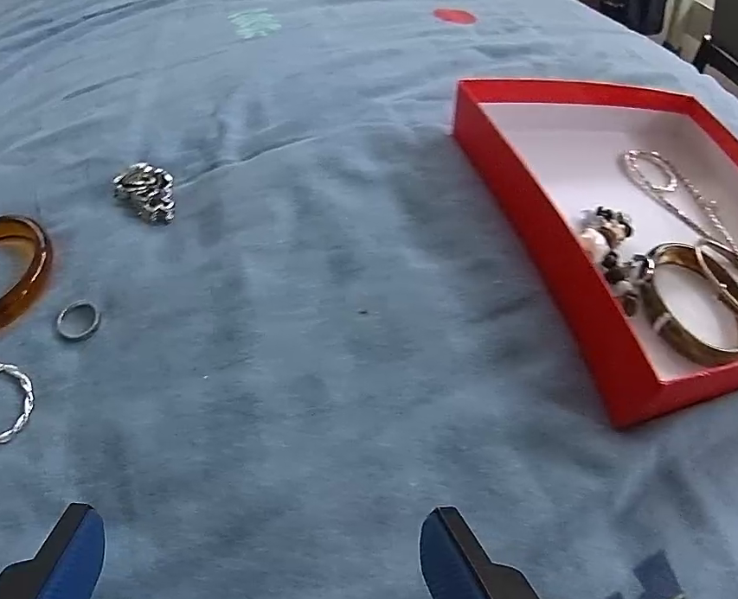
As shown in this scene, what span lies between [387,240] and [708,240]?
19.8 cm

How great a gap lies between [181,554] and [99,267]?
148 millimetres

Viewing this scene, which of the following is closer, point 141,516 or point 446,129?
point 141,516

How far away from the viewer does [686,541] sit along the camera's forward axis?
0.16m

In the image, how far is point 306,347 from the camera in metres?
0.21

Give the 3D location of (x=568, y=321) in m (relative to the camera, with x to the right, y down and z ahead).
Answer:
(0.088, 0.007, 0.222)

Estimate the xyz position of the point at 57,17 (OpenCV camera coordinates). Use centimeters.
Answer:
(-37.7, -39.1, 54.1)

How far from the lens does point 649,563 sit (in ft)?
0.52

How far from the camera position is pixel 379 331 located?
213 mm

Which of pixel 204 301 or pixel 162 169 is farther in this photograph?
pixel 162 169

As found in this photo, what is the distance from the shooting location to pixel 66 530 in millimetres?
85

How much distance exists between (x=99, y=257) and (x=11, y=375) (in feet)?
0.24

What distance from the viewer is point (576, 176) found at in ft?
0.99

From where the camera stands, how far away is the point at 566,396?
19.8cm

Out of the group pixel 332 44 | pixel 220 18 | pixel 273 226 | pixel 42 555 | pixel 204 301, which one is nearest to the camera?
pixel 42 555

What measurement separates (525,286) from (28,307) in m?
0.23

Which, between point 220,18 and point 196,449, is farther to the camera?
point 220,18

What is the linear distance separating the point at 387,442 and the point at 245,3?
0.52m

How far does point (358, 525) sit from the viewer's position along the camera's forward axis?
0.16 m

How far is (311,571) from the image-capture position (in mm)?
152

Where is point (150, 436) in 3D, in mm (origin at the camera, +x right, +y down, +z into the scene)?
(-80, 50, 180)

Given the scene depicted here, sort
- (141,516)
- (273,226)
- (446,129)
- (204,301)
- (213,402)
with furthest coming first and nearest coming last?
(446,129) → (273,226) → (204,301) → (213,402) → (141,516)

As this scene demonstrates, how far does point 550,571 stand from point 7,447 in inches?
8.36
